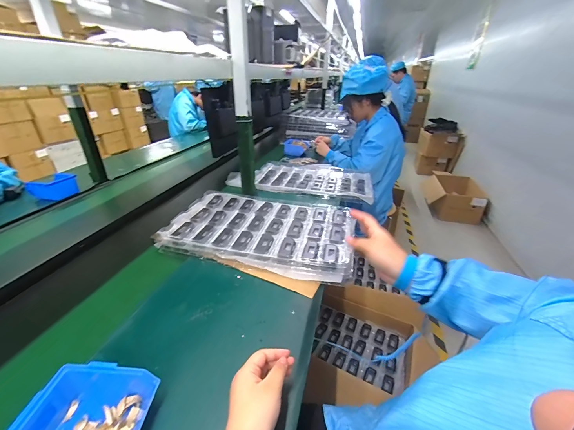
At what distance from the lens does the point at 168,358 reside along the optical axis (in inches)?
17.42

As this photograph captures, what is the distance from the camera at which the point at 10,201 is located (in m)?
0.963

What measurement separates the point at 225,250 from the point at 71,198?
79.6cm

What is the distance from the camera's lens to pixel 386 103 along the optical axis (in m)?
1.296

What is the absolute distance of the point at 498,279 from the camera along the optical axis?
387 millimetres

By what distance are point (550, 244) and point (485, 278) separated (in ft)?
5.331

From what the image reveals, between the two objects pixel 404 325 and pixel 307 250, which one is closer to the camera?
pixel 307 250

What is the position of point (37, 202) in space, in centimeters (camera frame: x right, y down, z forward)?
(-92.4, -4.7, 96.2)

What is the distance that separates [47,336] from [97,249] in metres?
0.619

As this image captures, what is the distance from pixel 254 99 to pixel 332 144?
2.264 feet

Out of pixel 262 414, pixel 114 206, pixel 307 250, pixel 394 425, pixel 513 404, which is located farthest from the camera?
pixel 114 206

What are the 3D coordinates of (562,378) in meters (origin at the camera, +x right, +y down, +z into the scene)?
(0.208, 0.124, 0.196)

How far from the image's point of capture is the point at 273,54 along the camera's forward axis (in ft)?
6.564

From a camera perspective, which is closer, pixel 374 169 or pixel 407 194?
pixel 374 169

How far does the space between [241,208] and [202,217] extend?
0.407 ft

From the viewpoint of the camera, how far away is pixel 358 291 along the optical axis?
1.209 meters

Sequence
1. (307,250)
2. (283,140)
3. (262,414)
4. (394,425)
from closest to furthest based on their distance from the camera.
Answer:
1. (394,425)
2. (262,414)
3. (307,250)
4. (283,140)

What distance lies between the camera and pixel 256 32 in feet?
5.924

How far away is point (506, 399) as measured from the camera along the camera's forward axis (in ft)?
0.692

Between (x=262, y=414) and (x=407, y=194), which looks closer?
(x=262, y=414)

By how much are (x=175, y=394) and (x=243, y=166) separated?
2.289 ft

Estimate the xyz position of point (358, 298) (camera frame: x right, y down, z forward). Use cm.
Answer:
(32.6, 38.2, 118.3)

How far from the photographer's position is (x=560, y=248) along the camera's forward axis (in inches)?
57.01
